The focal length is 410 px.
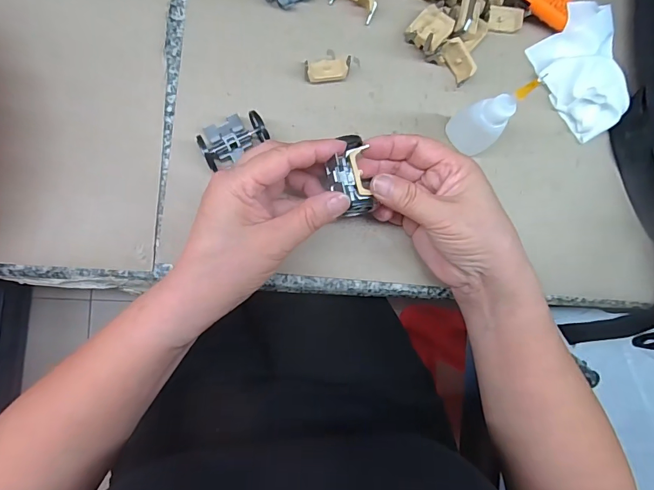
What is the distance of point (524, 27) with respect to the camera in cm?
34.9

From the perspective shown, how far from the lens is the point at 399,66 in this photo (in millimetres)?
333

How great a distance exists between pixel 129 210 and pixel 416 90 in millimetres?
240

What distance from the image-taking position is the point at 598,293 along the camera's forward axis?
34.5 centimetres

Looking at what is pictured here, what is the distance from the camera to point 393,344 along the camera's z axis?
0.439 m

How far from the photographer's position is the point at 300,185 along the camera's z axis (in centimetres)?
28.3

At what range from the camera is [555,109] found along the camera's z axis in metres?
0.349

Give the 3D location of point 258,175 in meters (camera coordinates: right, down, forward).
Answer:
(-0.040, -0.040, 0.234)

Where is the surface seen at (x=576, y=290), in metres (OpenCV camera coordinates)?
(0.205, 0.038, 0.342)

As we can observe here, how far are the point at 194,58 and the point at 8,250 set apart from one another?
0.631ft

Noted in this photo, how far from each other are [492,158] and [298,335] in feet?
0.823

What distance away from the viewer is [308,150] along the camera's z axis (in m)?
0.245

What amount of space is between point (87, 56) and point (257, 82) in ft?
0.399

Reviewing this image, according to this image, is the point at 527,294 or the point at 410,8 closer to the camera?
the point at 527,294

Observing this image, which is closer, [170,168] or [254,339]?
[170,168]

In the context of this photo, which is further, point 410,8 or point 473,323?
point 410,8

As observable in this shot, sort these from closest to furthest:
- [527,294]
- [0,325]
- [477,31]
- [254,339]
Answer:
[527,294] < [477,31] < [254,339] < [0,325]

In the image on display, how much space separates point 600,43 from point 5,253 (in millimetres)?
491

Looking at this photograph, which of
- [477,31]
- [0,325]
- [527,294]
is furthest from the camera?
[0,325]

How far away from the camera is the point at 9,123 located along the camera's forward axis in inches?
10.89

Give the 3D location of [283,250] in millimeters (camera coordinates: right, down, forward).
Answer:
(-26, 3, 240)

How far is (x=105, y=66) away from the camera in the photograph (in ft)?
0.965

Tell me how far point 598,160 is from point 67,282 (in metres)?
0.432
